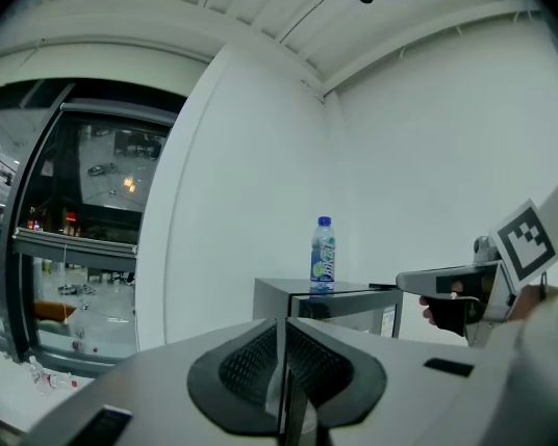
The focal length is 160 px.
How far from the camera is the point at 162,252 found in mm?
460

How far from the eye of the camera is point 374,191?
89.6cm

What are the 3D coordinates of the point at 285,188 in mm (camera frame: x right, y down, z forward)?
(36, -185, 835)

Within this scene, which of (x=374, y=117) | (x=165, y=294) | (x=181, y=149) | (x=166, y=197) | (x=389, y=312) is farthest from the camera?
(x=374, y=117)

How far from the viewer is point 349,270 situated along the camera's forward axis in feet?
2.86

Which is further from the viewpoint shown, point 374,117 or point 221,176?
point 374,117

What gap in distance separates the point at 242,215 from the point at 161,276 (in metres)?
0.39

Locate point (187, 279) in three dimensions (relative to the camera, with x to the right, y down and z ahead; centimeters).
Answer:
(-33.3, 20.1, 50.1)

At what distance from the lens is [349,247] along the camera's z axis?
917mm

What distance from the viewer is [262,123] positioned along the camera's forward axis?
834mm

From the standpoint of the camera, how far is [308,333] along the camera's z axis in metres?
0.08

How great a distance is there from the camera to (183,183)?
55.4 centimetres

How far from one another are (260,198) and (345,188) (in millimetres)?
627

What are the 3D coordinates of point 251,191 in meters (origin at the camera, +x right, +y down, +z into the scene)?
(-0.126, -0.145, 0.714)

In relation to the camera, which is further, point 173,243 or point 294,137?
point 294,137

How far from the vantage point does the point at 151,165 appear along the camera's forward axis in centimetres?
71.5

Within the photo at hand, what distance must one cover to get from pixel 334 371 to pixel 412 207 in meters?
0.96

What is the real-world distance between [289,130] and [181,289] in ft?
3.45

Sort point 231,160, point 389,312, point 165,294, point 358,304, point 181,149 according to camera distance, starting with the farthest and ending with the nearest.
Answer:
point 231,160 > point 181,149 > point 165,294 > point 389,312 > point 358,304

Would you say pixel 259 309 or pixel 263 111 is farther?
pixel 263 111

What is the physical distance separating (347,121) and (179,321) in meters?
1.69

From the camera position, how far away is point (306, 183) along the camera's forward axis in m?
0.94

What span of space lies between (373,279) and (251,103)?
1.25 meters
